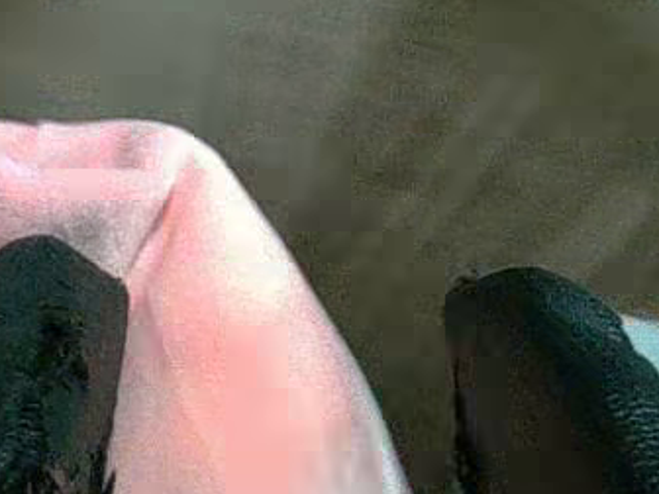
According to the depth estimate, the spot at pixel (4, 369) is 66 millimeters from the camera.
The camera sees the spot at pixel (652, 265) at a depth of 548 millimeters.
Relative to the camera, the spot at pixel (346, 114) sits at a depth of 529 millimeters.
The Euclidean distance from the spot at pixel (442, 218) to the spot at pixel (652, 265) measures 136 millimeters.
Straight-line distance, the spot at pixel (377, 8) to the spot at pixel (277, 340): 447 millimeters.
